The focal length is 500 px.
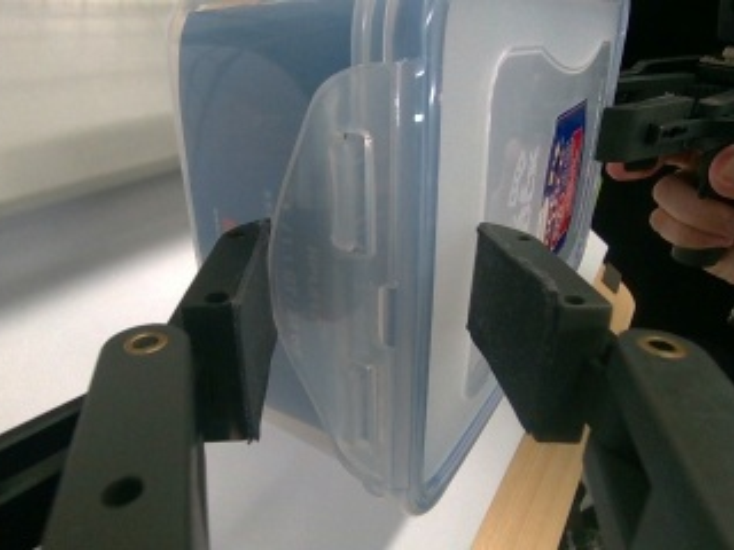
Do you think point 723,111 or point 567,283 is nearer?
point 567,283

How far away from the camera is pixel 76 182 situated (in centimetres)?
22.6

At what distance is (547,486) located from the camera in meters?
0.297

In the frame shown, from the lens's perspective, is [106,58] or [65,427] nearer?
[65,427]

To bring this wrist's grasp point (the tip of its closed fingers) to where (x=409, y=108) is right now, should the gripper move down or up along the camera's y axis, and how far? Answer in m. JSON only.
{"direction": "up", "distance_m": 0.033}

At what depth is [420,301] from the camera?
0.107 m

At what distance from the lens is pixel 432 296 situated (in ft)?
0.370

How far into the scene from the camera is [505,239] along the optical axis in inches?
4.20

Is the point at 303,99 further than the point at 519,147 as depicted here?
No

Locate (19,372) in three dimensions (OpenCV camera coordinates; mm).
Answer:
(-131, 37, 180)

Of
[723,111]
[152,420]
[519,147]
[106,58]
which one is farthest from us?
[106,58]

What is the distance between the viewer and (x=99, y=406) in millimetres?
61

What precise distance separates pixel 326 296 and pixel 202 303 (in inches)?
1.71

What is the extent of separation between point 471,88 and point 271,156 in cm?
4.9

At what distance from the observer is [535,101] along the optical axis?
171 millimetres

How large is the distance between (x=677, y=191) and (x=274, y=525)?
10.27 inches

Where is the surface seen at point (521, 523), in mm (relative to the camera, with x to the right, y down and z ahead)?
(83, 134, 271)

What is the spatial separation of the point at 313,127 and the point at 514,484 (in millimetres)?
253

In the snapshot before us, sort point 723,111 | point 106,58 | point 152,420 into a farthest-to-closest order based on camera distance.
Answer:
point 106,58 > point 723,111 > point 152,420

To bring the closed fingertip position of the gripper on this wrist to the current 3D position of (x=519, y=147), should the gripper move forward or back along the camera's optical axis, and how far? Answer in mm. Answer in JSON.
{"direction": "forward", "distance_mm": 57}

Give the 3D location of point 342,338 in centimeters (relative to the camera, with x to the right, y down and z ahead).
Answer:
(-0.6, 1.5, 12.3)

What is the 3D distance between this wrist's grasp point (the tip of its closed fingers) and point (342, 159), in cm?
2.9

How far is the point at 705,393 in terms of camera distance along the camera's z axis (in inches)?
2.60

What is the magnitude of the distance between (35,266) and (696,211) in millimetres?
319

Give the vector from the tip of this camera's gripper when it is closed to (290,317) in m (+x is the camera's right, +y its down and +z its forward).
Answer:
(-0.025, 0.009, 0.020)

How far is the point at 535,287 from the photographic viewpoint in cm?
9.0

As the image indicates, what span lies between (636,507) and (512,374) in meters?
0.032
